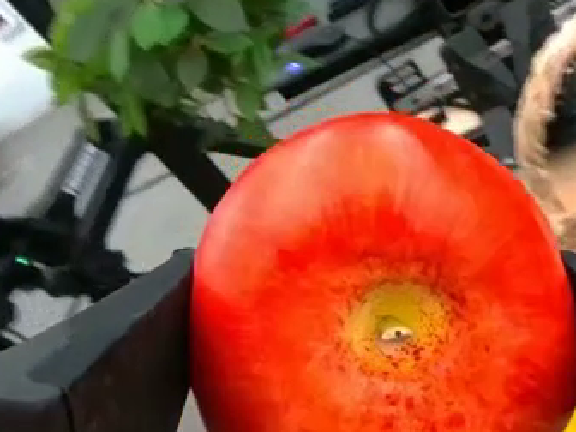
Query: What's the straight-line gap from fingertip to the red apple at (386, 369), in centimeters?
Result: About 2.7 cm.
